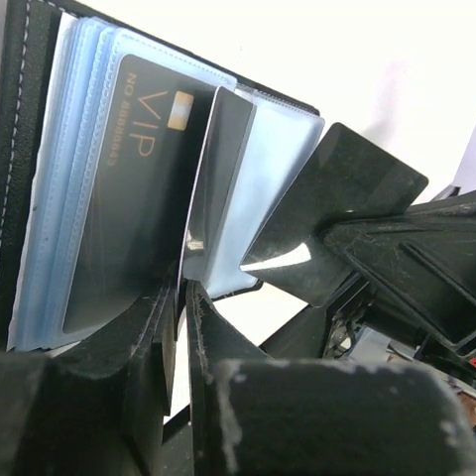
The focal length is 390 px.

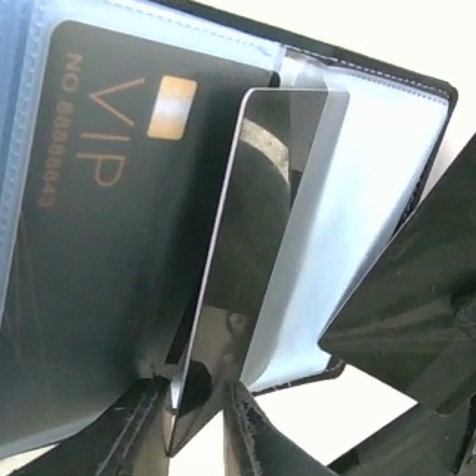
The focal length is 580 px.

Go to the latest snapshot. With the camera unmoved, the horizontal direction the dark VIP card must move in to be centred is right.
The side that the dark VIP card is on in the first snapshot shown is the left.
